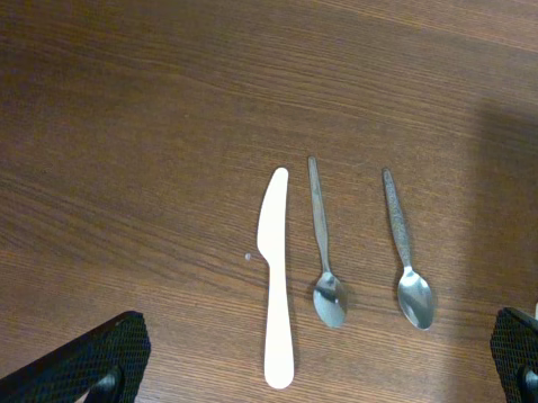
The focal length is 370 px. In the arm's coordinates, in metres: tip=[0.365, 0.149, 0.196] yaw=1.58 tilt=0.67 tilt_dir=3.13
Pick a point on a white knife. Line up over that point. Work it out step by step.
White knife: at (270, 230)
Spot straight below the gripper: (316, 296)
Error right in the picture: about -0.039 m
Error up in the picture: about 0.053 m
Picture right, in the arm's axes = (cos(yaw), sin(yaw)) = (cos(1.58), sin(1.58)) = (-0.009, 1.000)
Picture up, in the arm's axes = (-sin(yaw), cos(yaw)) = (-1.000, -0.009)
Move = error right * picture right + error up * picture up = -0.039 * (-0.009, 1.000) + 0.053 * (-1.000, -0.009) = (-0.053, -0.039) m
Goal = tip + move = (0.365, 0.149) + (-0.053, -0.039) = (0.312, 0.110) m
Length of the move = sqrt((-0.053)^2 + (-0.039)^2) = 0.066 m
Already lined up (within 0.02 m)? 0.066 >= 0.02, so no
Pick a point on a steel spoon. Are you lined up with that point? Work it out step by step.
Steel spoon: at (415, 297)
Spot straight below the gripper: (316, 296)
Error right in the picture: about 0.081 m
Error up in the picture: about 0.000 m
Picture right, in the arm's axes = (cos(yaw), sin(yaw)) = (cos(1.58), sin(1.58)) = (-0.009, 1.000)
Picture up, in the arm's axes = (-sin(yaw), cos(yaw)) = (-1.000, -0.009)
Move = error right * picture right + error up * picture up = 0.081 * (-0.009, 1.000) + 0.000 * (-1.000, -0.009) = (-0.001, 0.081) m
Goal = tip + move = (0.365, 0.149) + (-0.001, 0.081) = (0.364, 0.230) m
Length of the move = sqrt((-0.001)^2 + 0.081^2) = 0.081 m
Lined up (within 0.02 m)? 0.081 >= 0.02, so no
